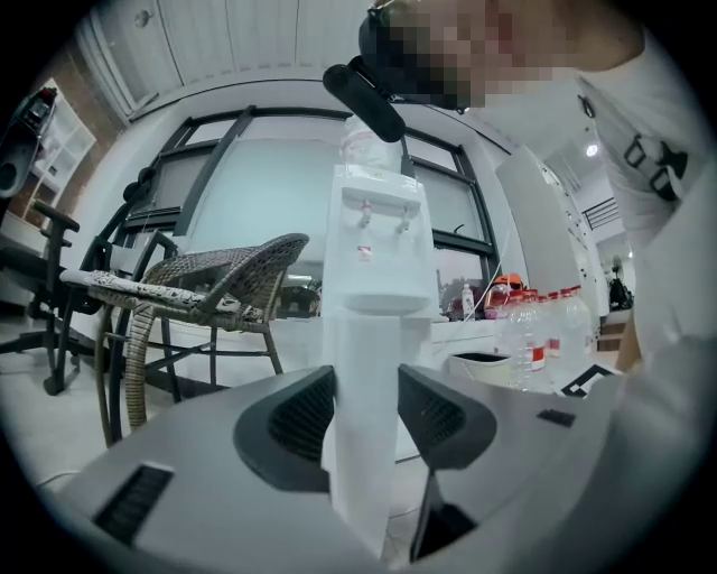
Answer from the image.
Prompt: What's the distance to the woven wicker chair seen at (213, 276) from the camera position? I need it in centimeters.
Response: Roughly 20.4 centimeters.

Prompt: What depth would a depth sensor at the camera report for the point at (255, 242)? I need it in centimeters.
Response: Roughly 100.7 centimeters.

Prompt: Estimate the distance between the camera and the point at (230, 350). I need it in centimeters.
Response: Roughly 55.5 centimeters.

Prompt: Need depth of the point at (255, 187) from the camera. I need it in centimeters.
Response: Roughly 106.9 centimeters.

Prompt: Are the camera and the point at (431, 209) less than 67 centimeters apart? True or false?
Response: False.

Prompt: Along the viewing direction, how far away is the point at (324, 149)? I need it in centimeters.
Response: Roughly 127.1 centimeters.

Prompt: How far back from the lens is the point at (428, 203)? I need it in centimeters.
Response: Roughly 137.0 centimeters.

